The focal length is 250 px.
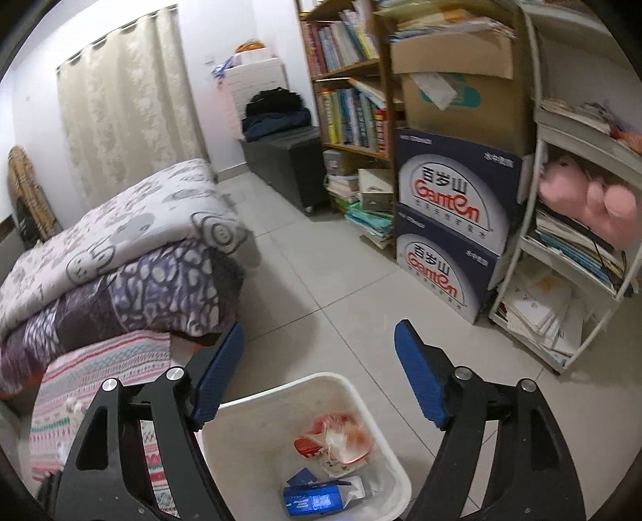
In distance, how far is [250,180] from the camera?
2.037 metres

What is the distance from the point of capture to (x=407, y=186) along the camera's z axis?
669mm

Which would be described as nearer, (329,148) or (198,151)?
(329,148)

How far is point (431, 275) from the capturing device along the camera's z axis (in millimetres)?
703

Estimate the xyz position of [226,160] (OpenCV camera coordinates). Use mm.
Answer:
(-952, -1027, 2219)

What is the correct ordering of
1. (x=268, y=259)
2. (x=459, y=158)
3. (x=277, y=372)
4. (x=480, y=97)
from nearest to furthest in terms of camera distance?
(x=480, y=97) < (x=459, y=158) < (x=277, y=372) < (x=268, y=259)

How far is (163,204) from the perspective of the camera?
1.939ft

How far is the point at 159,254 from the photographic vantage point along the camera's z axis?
1.575ft

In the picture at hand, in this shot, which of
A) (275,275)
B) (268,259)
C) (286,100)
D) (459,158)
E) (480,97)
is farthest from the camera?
(286,100)

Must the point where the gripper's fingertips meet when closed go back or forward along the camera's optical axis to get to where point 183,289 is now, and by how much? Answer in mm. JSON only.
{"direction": "forward", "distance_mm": 330}

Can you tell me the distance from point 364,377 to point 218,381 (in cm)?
55.9

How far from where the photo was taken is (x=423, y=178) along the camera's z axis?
1.943ft

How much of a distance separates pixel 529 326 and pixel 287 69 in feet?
7.114

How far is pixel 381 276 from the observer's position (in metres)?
0.841

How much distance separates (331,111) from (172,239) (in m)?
0.799

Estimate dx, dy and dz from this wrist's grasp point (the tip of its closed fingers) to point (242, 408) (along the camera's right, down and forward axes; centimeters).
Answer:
(-11.1, 16.8, 16.1)

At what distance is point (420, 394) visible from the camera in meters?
0.078

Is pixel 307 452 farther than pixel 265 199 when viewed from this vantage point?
No

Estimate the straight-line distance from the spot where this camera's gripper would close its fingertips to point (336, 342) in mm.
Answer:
564

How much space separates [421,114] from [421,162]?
13.1 centimetres

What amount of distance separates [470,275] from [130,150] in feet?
9.047

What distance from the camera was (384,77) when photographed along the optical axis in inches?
20.62

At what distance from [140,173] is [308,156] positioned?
194.7cm

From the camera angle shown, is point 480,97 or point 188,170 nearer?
point 480,97

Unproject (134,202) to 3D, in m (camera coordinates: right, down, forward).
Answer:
(-0.850, -0.268, 0.867)

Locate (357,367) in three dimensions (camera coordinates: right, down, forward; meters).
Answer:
(0.091, 0.269, 0.589)

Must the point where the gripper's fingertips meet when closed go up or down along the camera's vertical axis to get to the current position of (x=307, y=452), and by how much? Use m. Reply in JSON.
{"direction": "down", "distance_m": 0.340}
